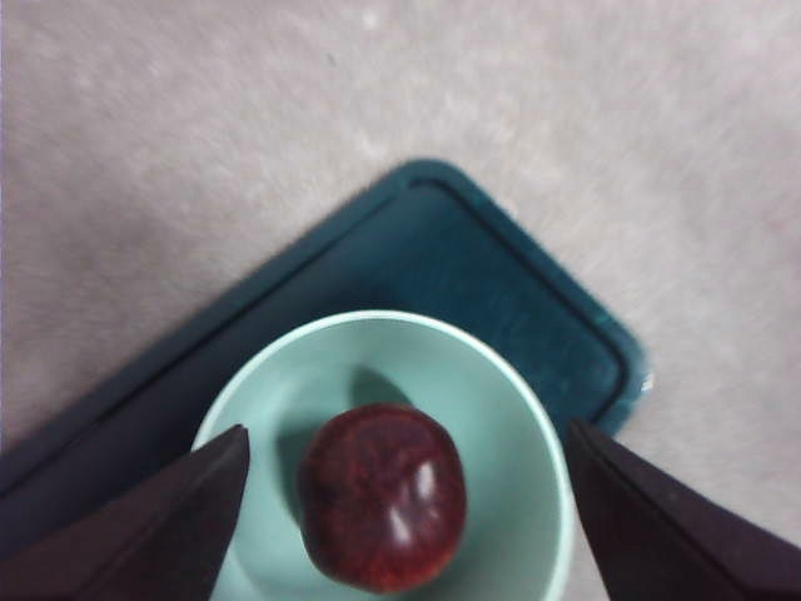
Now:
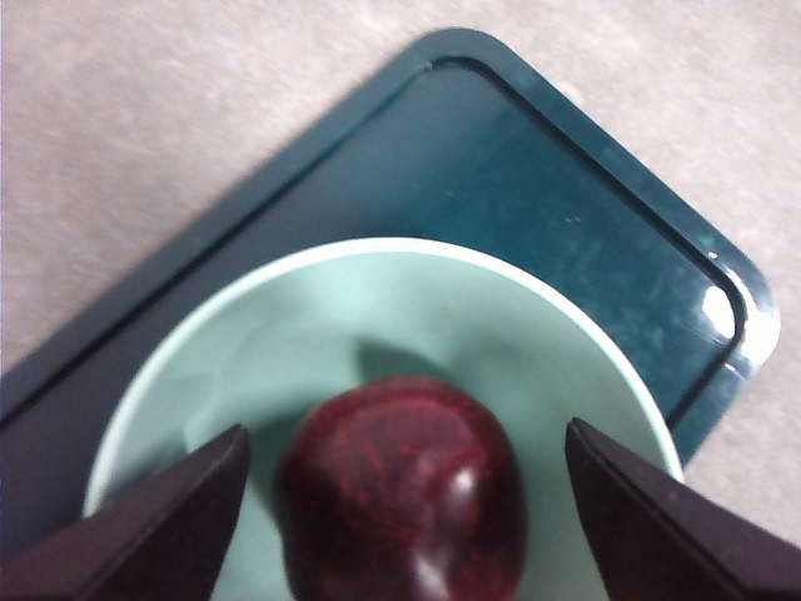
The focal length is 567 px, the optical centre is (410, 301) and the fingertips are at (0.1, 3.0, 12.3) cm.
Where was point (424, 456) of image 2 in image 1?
[402, 449]
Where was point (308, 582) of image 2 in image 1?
[323, 528]
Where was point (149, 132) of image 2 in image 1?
[202, 219]
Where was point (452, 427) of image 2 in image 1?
[421, 433]
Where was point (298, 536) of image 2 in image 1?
[316, 501]
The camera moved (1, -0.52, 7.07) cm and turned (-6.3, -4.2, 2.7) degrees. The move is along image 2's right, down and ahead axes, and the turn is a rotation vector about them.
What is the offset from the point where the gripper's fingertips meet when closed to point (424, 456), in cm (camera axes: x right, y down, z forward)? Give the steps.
Match in image 1: (402, 449)
Lens distortion: small
Corrected for the turn = (402, 449) rotated by (6.3, 4.2, -2.7) degrees = (449, 383)
Shift in y = 383 - 456 = -73 px
Pixels from centre = 383 - 301 = 82 px
Depth = (focal length · move down - pixels from centre · move ahead) / shift = (567 · (-0.52) - 82 · 7.07) / (-73) = (-294.84 - 579.74) / (-73) = -874.58 / (-73) = 12.0 cm
Right of the camera = (x - centre x) · depth / focal length = (424 - 410) · 12.0 / 567 = 0.3 cm
Down from the camera = (y - centre y) · depth / focal length = (456 - 301) · 12.0 / 567 = 3.3 cm
Offset = (right, down, depth) - fingertips = (0.3, 3.3, 12.0) - (0.1, 3.0, 12.3) = (0.2, 0.3, -0.3) cm
If I closed now, would that point be between the fingertips? yes
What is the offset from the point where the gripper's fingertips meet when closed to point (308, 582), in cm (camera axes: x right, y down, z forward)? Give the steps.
Match in image 1: (323, 528)
Lens distortion: small
Corrected for the turn = (323, 528) rotated by (6.3, 4.2, -2.7) degrees = (376, 460)
Shift in y = 460 - 582 = -122 px
Pixels from centre = 460 - 301 = 159 px
Depth = (focal length · move down - pixels from centre · move ahead) / shift = (567 · (-0.52) - 159 · 7.07) / (-122) = (-294.84 - 1124.13) / (-122) = -1418.97 / (-122) = 11.6 cm
Right of the camera = (x - centre x) · depth / focal length = (308 - 410) · 11.6 / 567 = -2.1 cm
Down from the camera = (y - centre y) · depth / focal length = (582 - 301) · 11.6 / 567 = 5.7 cm
Offset = (right, down, depth) - fingertips = (-2.1, 5.7, 11.6) - (0.1, 3.0, 12.3) = (-2.2, 2.7, -0.7) cm
If I closed now, would that point be between the fingertips? no
